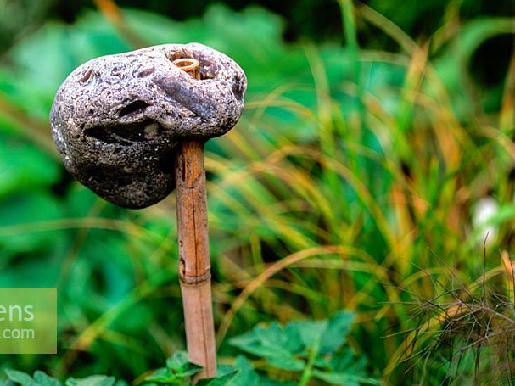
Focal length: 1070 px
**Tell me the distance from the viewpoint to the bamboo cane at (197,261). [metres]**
0.436 m

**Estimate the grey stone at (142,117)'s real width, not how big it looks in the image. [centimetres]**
7.7 cm

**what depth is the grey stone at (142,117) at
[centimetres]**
40.7 cm

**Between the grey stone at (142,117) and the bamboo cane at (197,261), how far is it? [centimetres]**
6.8 cm

